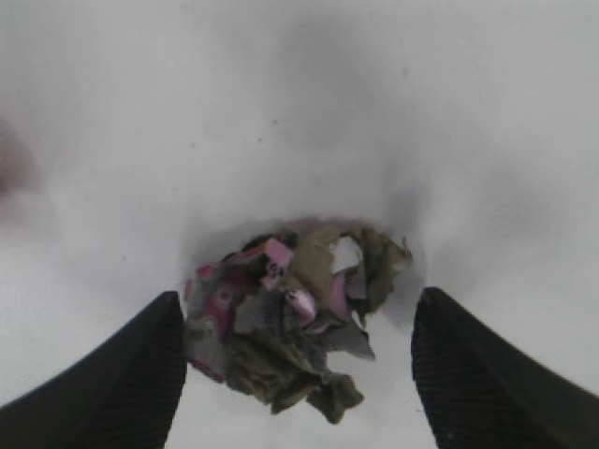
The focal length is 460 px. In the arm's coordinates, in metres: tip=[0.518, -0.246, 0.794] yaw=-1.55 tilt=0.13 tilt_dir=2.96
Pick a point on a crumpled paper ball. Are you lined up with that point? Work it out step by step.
Crumpled paper ball: at (290, 318)
Where the gripper would land: (296, 303)
Error right in the image ~ -0.002 m
Error up in the image ~ 0.008 m (measured parallel to the ground, though from here the point appears below the landing spot)
Image right, in the arm's axes = (cos(yaw), sin(yaw)) = (cos(-1.55), sin(-1.55)) = (0.021, -1.000)
Image up, in the arm's axes = (-sin(yaw), cos(yaw)) = (1.000, 0.021)
Move = error right * image right + error up * image up = -0.002 * (0.021, -1.000) + 0.008 * (1.000, 0.021) = (0.008, 0.002) m
Goal = tip + move = (0.518, -0.246) + (0.008, 0.002) = (0.526, -0.244) m
Length of the move = sqrt(0.008**2 + 0.002**2) = 0.008 m
Lined up (within 0.02 m)? 0.008 < 0.02, so yes
